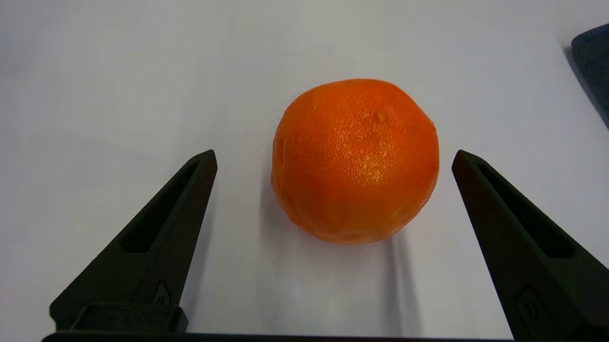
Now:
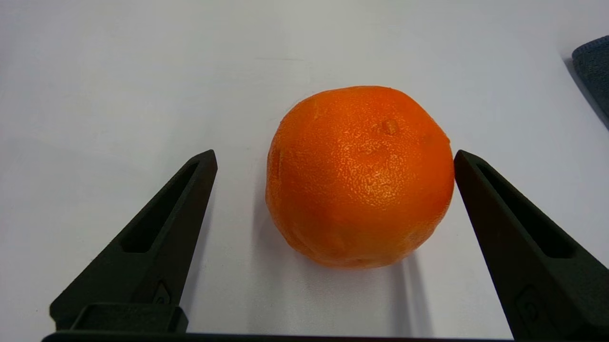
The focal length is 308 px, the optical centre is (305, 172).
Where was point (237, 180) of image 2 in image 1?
[245, 164]
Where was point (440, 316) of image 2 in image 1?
[426, 291]
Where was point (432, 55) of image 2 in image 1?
[431, 45]
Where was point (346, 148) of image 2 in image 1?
[341, 135]
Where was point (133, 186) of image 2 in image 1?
[151, 169]
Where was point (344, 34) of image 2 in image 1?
[346, 24]
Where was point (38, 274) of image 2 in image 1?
[73, 246]
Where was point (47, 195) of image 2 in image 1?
[75, 177]
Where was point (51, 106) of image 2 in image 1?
[74, 96]
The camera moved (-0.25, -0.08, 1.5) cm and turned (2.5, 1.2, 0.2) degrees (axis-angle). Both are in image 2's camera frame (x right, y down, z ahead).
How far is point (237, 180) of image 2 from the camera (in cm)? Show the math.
In image 1: (245, 164)
Lens distortion: small
Without the rotation = (245, 164) rotated by (-2.5, -1.2, -0.2) degrees = (238, 178)
Disparity in y = 178 − 180 = -2 px, too small to triangulate
Depth ≈ 17.1 cm
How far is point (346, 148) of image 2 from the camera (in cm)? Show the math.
In image 1: (341, 135)
Lens distortion: small
Without the rotation = (341, 135) rotated by (-2.5, -1.2, -0.2) degrees = (334, 149)
Disparity in x = 334 − 346 = -12 px
Pixels from centre = 334 − 305 = 29 px
Depth = (focal length × move right − pixels from centre × move ahead) / disparity = (308 × (-0.25) − 29 × 1.5) / (-12) = (-77 − 43.5) / (-12) = -120.5 / (-12) = 10.0 cm
